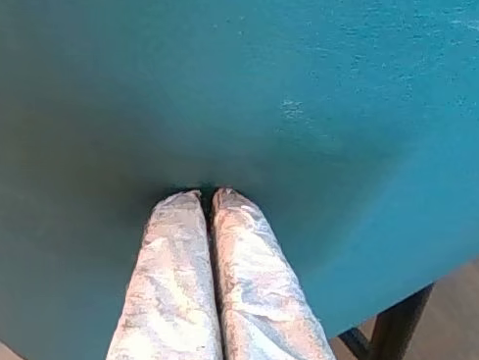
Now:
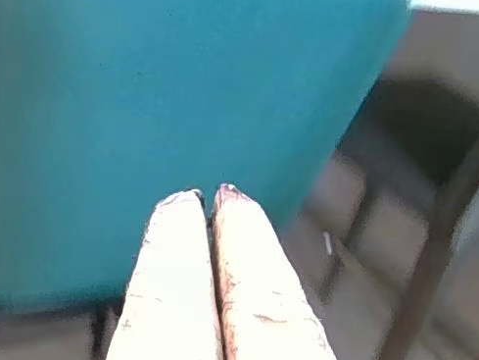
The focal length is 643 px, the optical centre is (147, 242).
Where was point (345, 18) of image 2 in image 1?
out of view
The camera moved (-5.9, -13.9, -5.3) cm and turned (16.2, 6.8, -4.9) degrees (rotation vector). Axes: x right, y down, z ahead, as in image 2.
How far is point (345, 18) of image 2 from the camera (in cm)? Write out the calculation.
Match in image 1: out of view, so can't triangulate
Estimated depth ≈ 43.3 cm
